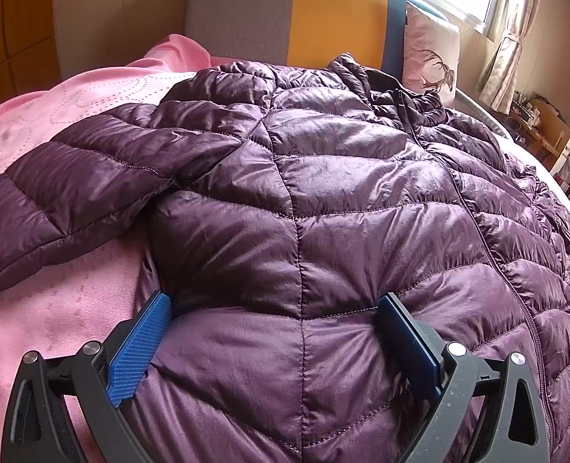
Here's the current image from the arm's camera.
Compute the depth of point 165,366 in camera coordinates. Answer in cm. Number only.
8.4

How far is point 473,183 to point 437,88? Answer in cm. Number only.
88.8

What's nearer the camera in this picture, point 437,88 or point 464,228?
point 464,228

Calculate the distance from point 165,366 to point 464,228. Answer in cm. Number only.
17.6

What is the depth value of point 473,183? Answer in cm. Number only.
16.5

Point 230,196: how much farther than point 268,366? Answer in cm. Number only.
3.9

